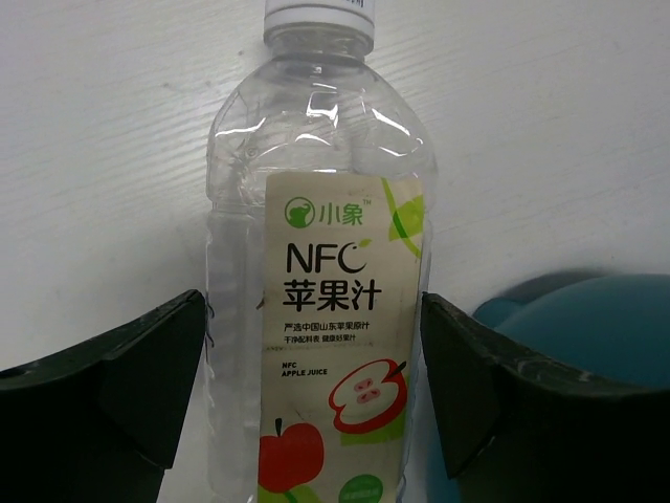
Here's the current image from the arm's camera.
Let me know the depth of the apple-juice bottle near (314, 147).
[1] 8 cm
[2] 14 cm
2
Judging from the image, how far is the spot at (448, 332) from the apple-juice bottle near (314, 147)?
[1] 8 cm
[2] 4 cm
1
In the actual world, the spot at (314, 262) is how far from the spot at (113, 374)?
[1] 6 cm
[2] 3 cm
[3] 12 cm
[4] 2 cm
1
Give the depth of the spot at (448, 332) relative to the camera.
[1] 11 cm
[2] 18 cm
1
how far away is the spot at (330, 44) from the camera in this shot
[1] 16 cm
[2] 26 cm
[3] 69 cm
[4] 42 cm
1
